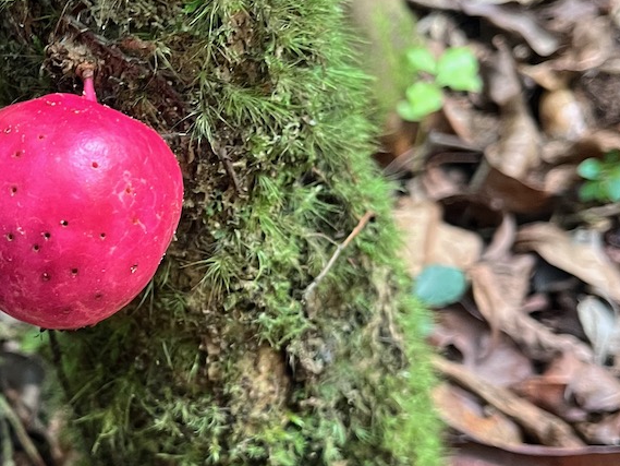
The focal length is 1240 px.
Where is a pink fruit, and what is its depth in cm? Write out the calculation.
Position in the image: (64, 210)
Edges: (3, 310), (121, 115)
Apparent size = sqrt((121 - 3)^2 + (310 - 115)^2) = 228 px
Real size ≈ 6.6 cm
Depth = focal length * real size / apparent size = 1240 * 6.6 / 228 = 35.9 cm
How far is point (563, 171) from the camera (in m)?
0.759
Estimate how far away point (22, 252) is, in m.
0.358
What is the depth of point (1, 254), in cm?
36.1
